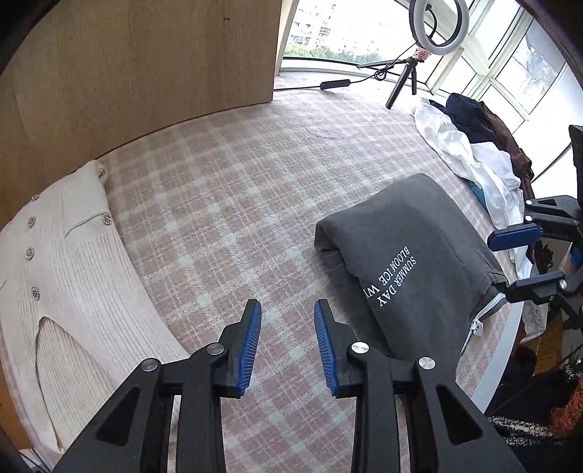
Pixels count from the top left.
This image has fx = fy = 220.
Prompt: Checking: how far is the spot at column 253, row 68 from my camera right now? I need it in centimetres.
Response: 25.0 cm

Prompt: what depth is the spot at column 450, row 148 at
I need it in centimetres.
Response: 35.5 cm

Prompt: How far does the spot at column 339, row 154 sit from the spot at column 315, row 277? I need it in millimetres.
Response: 182 mm

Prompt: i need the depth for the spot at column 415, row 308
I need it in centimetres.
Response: 16.1 cm

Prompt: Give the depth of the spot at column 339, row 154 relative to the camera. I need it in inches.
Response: 11.3 in

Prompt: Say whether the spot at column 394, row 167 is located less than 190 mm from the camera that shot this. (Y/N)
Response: N

